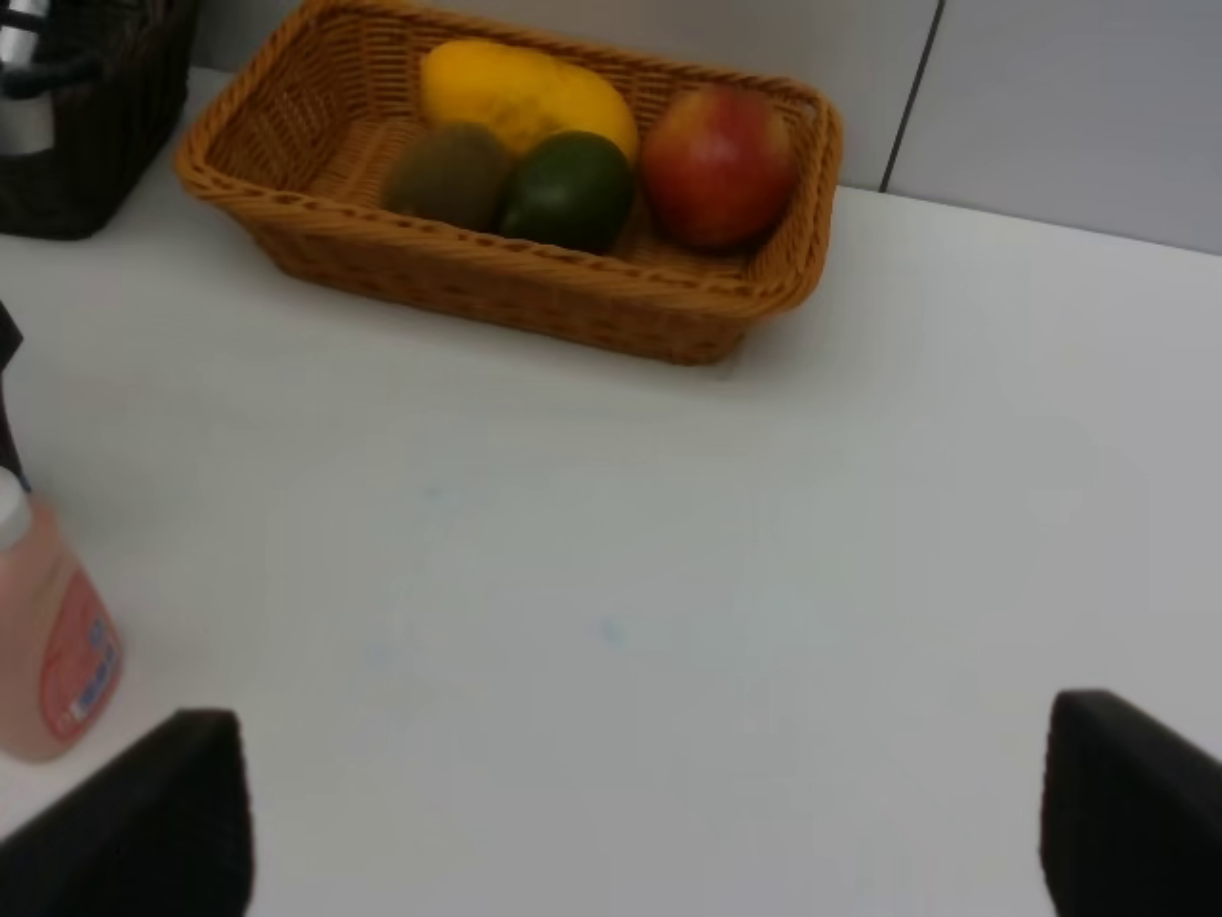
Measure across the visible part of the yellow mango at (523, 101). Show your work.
Physical span ≈ 11.5 cm
Edge pixels: (422, 81), (634, 124)
Span in the image = √((634 - 422)² + (124 - 81)²) = 216 px
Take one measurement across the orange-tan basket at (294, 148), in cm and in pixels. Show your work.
Physical span ≈ 30.0 cm
Edge pixels: (205, 114), (826, 240)
Span in the image = √((826 - 205)² + (240 - 114)²) = 634 px
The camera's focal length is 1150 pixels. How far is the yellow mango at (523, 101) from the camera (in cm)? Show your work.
Distance = focal length × physical span / span in the image = 1150 × 11.5 / 216 = 61.2 cm
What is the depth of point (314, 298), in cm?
56.9
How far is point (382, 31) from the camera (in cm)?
64.3
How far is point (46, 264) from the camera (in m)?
0.567
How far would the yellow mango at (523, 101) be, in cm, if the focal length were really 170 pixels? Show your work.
Distance = focal length × physical span / span in the image = 170 × 11.5 / 216 = 9.1 cm
